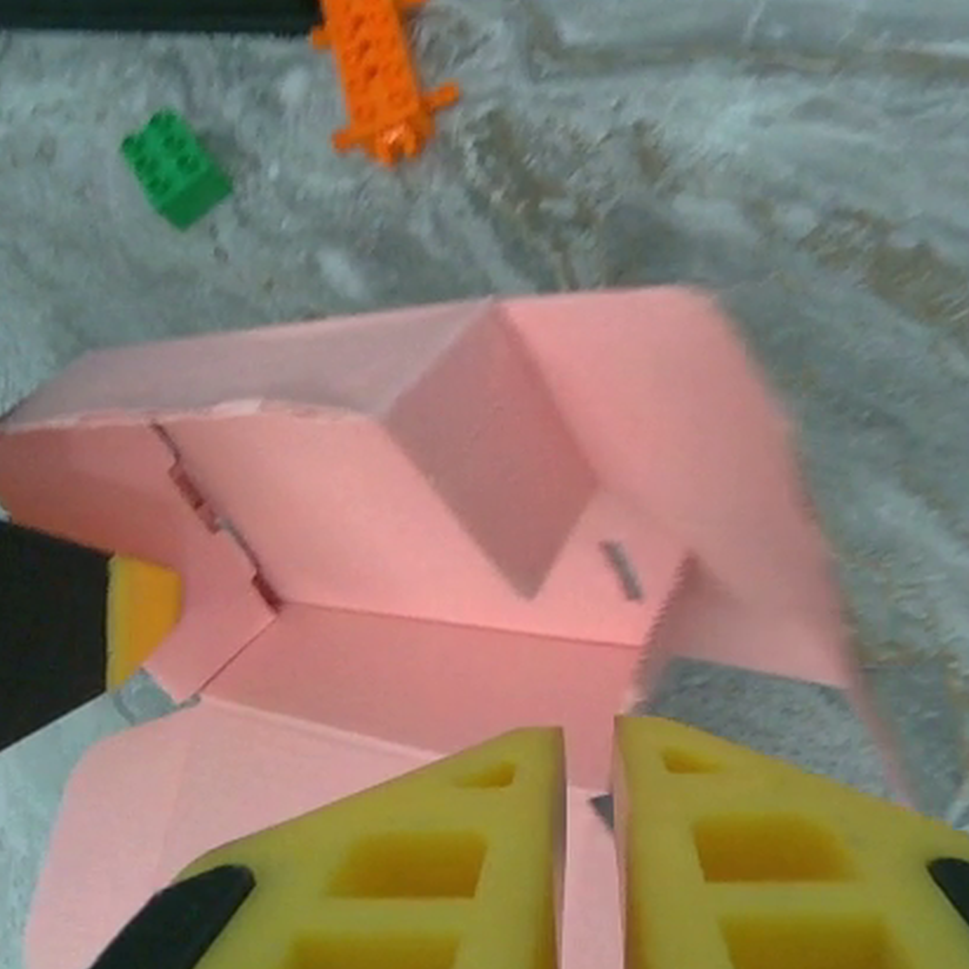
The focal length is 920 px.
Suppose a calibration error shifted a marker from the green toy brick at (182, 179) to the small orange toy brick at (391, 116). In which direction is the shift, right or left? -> right
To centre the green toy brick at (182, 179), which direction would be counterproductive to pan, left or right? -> right
